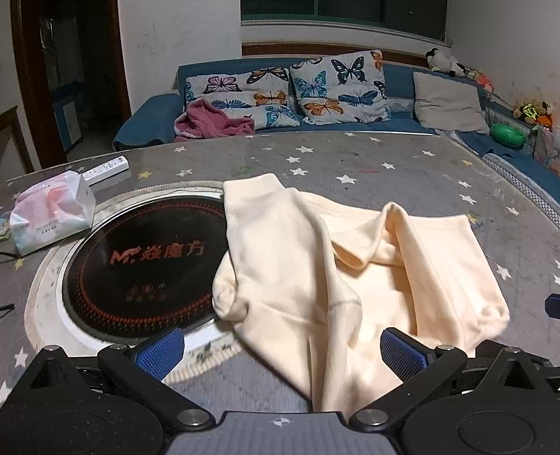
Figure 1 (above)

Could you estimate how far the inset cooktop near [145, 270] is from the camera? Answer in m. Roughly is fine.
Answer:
0.30 metres
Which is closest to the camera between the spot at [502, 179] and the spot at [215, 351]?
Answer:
the spot at [215, 351]
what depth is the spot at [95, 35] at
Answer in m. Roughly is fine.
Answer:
2.51 metres
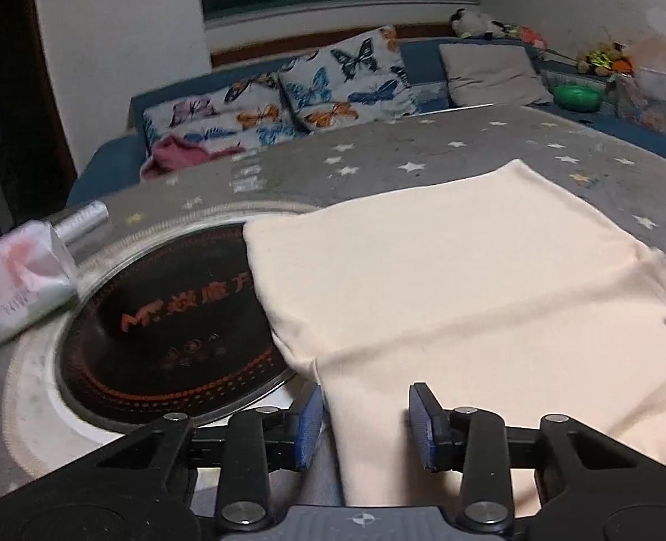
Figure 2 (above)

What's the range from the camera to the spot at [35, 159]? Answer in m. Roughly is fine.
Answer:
2.67 metres
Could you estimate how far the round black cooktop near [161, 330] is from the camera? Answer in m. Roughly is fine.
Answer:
0.28 metres
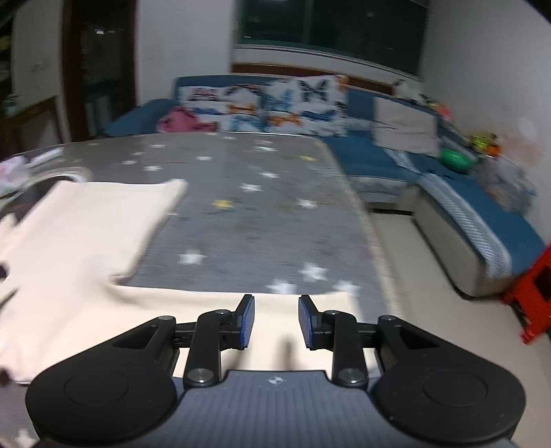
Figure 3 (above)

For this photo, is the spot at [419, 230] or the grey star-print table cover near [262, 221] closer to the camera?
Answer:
the grey star-print table cover near [262, 221]
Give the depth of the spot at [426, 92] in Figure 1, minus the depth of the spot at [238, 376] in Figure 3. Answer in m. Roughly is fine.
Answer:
1.76 metres
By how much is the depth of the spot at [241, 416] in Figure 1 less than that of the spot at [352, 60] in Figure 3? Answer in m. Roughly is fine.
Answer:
1.93 metres
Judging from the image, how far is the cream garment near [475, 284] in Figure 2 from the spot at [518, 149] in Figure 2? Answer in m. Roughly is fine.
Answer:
0.31 metres
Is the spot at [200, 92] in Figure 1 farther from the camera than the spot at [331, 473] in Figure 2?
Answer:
yes
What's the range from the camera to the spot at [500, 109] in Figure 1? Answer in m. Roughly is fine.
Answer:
1.78 metres
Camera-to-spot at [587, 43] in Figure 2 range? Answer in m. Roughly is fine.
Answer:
1.86 metres
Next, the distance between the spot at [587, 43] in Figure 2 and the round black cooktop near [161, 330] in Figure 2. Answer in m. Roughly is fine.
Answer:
2.65 metres
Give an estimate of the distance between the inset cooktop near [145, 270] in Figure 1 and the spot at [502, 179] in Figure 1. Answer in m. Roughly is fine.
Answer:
0.62 metres
